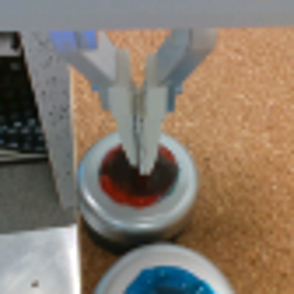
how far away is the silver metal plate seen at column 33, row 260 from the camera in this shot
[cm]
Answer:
about 63.9 centimetres
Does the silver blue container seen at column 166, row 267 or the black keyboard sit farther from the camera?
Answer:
the black keyboard
